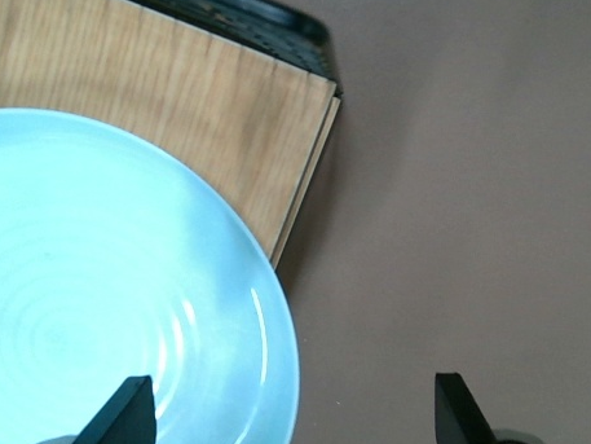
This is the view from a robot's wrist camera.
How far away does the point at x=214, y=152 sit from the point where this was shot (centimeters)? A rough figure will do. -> Approximately 18 cm.
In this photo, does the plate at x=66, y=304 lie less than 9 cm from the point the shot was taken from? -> no
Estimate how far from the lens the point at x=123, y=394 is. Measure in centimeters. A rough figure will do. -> 14 cm or so.
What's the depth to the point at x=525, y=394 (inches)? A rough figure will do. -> It's roughly 14 in from the lens.
